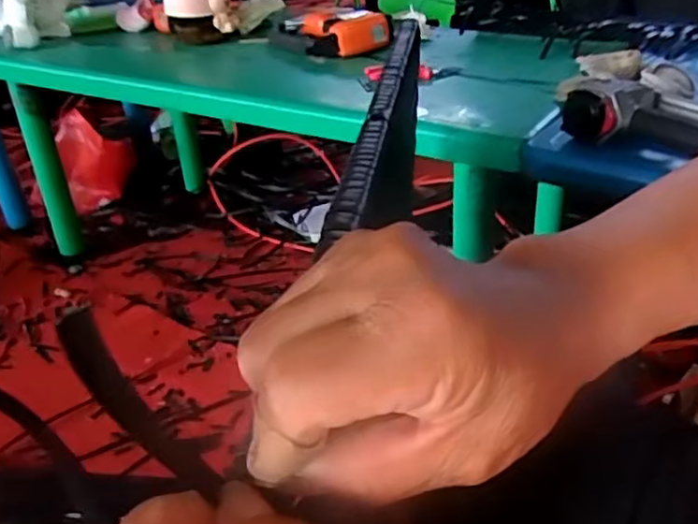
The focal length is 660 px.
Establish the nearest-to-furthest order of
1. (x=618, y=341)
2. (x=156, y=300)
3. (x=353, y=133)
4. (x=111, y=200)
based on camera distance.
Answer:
(x=618, y=341) < (x=353, y=133) < (x=156, y=300) < (x=111, y=200)

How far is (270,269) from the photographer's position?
1486 mm

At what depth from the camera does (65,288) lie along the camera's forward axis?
1453 mm

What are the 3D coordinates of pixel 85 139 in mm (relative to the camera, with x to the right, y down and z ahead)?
(-681, -317, 1759)

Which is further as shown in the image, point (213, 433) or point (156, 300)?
point (156, 300)

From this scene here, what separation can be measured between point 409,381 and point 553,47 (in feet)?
3.65

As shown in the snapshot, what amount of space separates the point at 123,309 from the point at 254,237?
41.1 cm

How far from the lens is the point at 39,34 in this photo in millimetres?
1375

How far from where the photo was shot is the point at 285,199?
176.6 centimetres

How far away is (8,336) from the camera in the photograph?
130.3cm

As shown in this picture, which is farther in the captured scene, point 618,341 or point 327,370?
point 618,341

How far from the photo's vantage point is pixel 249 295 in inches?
54.37

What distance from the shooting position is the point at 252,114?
3.242ft

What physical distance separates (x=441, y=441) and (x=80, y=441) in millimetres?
1022

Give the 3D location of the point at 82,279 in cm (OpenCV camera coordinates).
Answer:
(-59.4, 4.0, 151.2)

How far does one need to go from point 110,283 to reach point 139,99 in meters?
0.54

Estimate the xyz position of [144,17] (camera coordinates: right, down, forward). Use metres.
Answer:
(-0.431, -0.519, 1.433)

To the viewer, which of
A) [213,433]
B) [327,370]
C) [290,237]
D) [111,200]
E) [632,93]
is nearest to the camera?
[327,370]

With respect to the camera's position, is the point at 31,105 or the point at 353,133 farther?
the point at 31,105

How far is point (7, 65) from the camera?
1253 mm

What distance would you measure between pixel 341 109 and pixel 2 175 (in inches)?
46.10

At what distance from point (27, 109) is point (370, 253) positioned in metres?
1.49

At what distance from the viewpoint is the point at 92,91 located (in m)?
1.16
